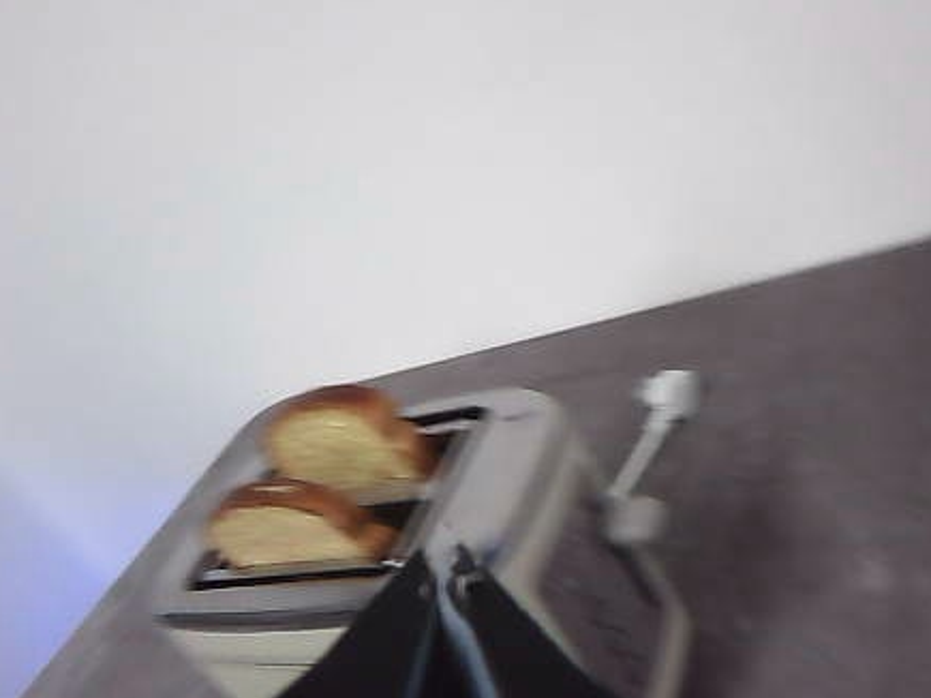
Looking at this frame, how far are the fingertips from the toaster seen at x=519, y=495?
=> roughly 31.0 cm
How far forward until the jaws are level with the bread seen at x=281, y=519?
=> About 29.6 cm.
For alignment with the bread seen at x=281, y=519, would you move the gripper left or right?
=> Left.
